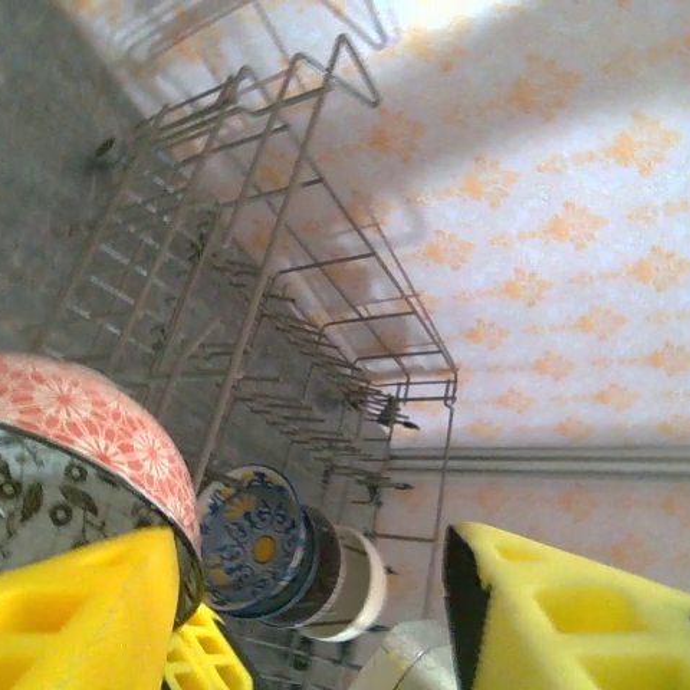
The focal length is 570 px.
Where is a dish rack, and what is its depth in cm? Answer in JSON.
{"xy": [306, 337], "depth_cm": 76.3}
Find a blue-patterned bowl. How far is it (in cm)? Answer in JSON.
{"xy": [249, 513], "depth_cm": 50.8}
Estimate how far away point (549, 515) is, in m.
0.804
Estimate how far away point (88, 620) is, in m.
0.063
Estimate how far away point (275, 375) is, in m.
0.691
